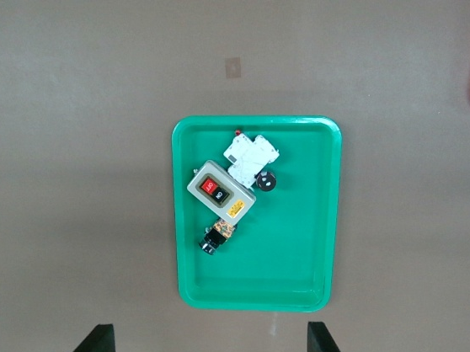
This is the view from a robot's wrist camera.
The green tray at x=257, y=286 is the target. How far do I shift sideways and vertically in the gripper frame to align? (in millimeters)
53 to the right; 122 down
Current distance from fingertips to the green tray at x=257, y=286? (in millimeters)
440
